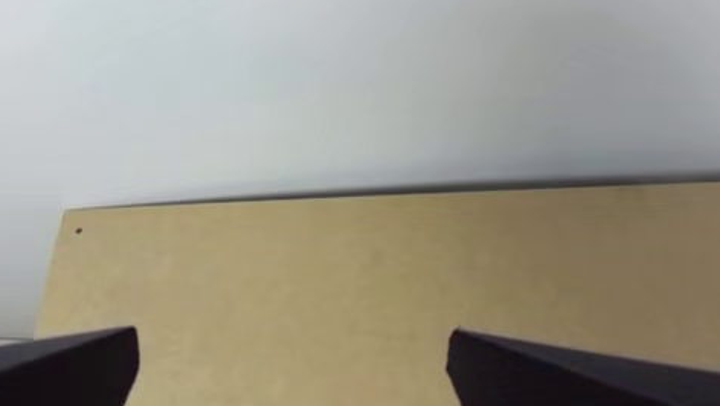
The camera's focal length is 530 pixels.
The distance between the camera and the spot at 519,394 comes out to 8 cm.
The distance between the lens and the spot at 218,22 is 35 cm.
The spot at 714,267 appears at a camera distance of 48 cm.
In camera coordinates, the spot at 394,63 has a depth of 41 cm.
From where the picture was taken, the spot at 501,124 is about 48 cm away.
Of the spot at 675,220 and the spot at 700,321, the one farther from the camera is the spot at 675,220.
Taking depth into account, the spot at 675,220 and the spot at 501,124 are 24 cm apart.
